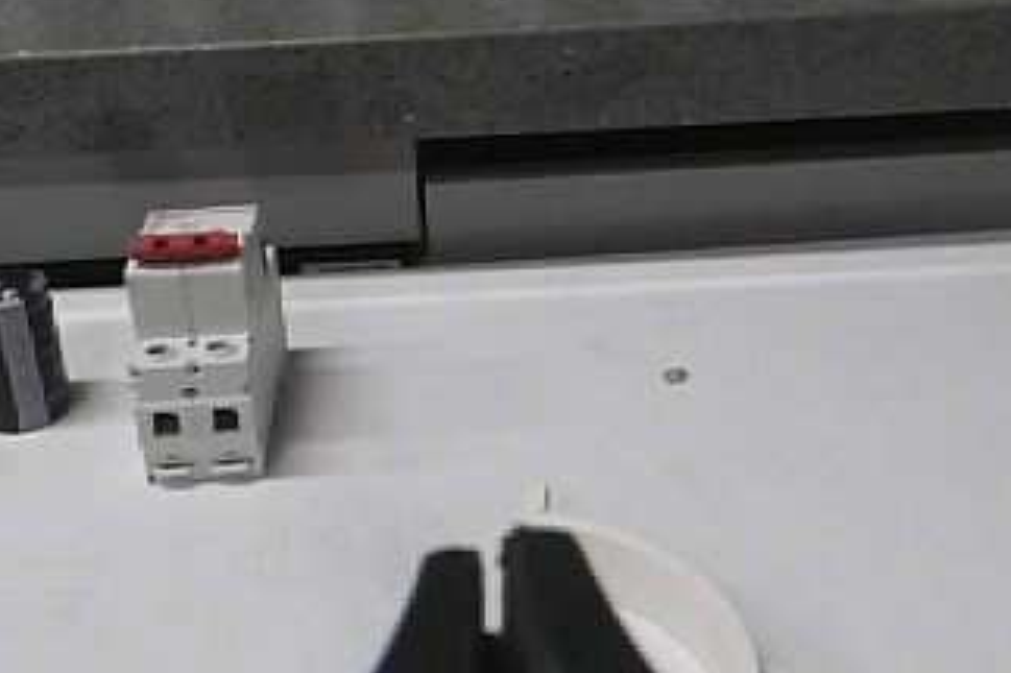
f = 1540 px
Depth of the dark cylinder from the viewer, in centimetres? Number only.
47.2

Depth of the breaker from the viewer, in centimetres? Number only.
44.8

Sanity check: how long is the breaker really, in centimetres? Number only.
8.1

